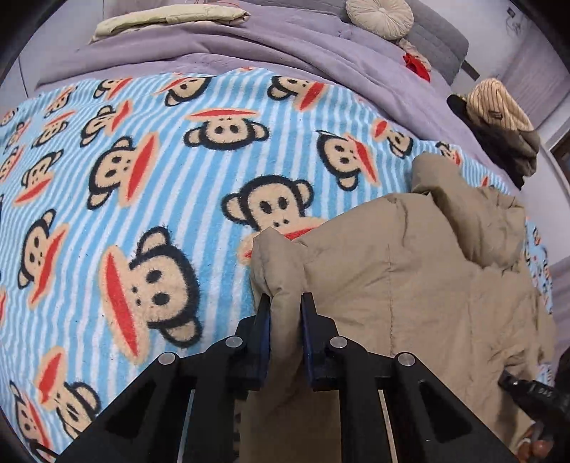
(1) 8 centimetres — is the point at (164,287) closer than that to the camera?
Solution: No
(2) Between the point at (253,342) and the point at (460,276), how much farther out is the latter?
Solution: Roughly 7.1 centimetres farther from the camera.
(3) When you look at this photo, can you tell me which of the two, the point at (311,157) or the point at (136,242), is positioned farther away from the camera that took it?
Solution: I'd go with the point at (311,157).
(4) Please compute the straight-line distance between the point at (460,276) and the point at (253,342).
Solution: Somewhere around 18.1 centimetres.
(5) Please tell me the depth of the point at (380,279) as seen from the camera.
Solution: Estimated at 13.0 centimetres.
